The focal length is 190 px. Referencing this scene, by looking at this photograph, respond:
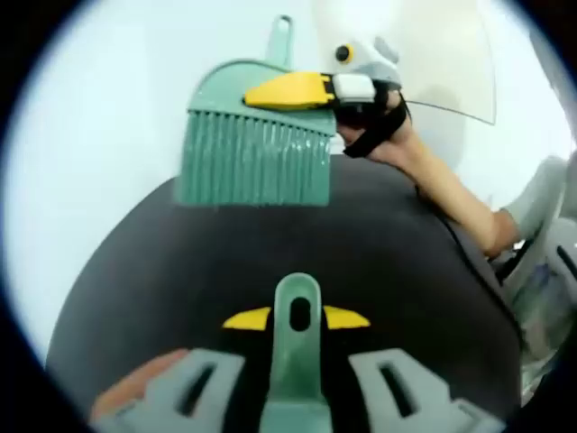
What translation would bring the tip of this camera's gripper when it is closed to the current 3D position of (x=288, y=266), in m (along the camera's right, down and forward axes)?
(-0.006, -0.003, 0.061)

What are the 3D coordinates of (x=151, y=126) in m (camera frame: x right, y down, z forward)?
(-0.448, -0.282, 0.400)

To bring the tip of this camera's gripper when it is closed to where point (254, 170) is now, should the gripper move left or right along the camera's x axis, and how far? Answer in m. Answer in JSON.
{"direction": "left", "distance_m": 0.027}

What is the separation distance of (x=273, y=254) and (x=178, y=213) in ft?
0.756

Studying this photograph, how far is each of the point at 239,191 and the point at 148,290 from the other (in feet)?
0.589

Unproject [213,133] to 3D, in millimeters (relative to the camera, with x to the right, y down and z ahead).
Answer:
(-54, -55, 104)

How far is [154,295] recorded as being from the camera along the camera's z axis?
15.9 cm

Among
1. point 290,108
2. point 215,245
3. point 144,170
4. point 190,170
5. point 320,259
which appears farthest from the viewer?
point 144,170

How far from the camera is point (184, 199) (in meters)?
0.103

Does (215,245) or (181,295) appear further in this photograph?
(215,245)

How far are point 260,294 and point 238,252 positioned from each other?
67 mm

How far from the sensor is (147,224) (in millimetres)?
291

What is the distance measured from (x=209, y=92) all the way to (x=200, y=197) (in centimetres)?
7.1

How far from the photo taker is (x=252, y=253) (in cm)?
20.5

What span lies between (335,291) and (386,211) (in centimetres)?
14.5

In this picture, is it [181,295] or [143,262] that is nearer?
[181,295]

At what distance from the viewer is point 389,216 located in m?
0.234

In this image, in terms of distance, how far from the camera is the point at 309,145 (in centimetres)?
14.6

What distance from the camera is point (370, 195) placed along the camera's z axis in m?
0.282

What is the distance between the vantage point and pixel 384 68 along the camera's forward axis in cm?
12.2

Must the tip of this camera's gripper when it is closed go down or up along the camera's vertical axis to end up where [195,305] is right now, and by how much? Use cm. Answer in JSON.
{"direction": "down", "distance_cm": 3.3}

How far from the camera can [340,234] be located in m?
0.217

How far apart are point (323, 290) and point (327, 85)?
6.66 inches

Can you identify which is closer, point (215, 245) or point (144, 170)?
point (215, 245)

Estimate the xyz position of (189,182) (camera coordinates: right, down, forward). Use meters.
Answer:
(-0.067, -0.023, 0.103)

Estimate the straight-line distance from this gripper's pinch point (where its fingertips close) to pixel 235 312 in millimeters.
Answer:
64

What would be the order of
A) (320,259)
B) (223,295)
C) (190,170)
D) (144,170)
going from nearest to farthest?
(190,170), (223,295), (320,259), (144,170)
